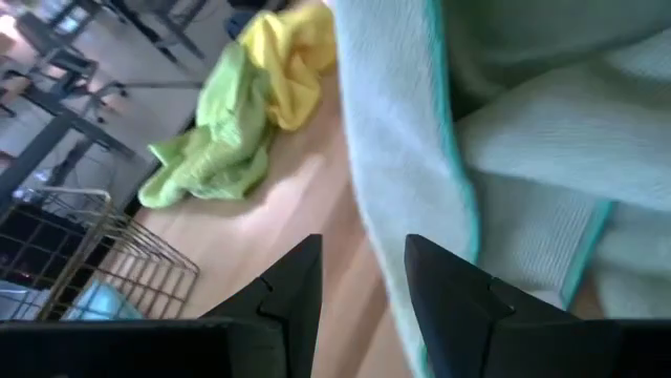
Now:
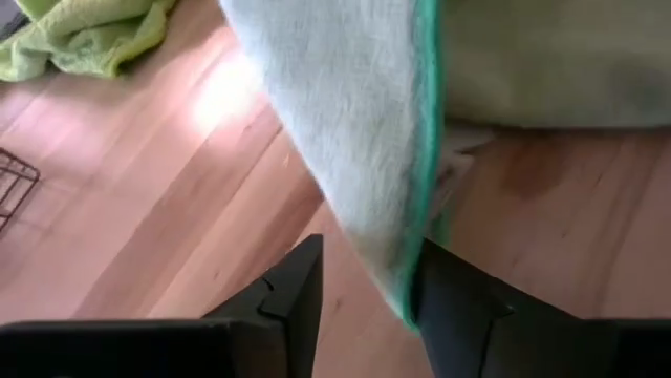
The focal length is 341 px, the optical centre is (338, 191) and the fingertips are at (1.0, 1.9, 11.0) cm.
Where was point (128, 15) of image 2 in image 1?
[243, 157]
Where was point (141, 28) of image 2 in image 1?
[253, 165]
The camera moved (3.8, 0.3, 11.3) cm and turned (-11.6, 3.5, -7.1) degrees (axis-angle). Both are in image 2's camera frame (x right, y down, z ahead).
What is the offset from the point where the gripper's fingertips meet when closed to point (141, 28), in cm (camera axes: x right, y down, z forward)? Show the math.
In image 1: (253, 165)
Lens distortion: small
Corrected for the turn = (253, 165) rotated by (11.6, -3.5, 7.1) degrees = (235, 80)
Parallax in x = 235 - 141 = 94 px
Pixels from centre = 235 - 338 = -103 px
Depth = (focal length * move right - pixels from centre * move ahead) / parallax = (341 * 3.8 - (-103) * 11.3) / 94 = (1295.8 - (-1163.9)) / 94 = 2459.7 / 94 = 26.2 cm
Right of the camera: about -15.4 cm
Down from the camera: about -12.7 cm
From the fingertips = (right, down, depth) - fingertips = (-15.4, -12.7, 26.2) - (1.0, 1.9, 11.0) = (-16.4, -14.6, 15.2) cm
Between the fingers? no
